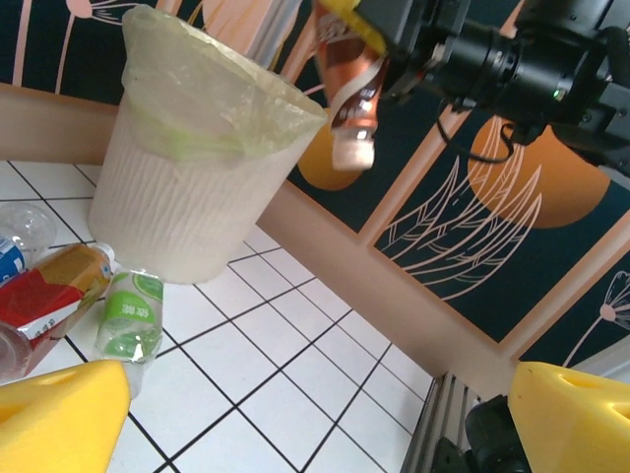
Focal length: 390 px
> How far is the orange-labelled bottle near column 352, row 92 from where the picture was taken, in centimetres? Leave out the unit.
29.2
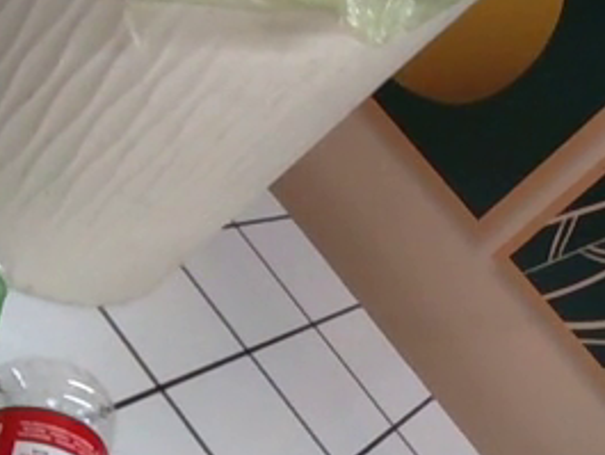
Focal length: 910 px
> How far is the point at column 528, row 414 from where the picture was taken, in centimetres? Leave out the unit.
78.6
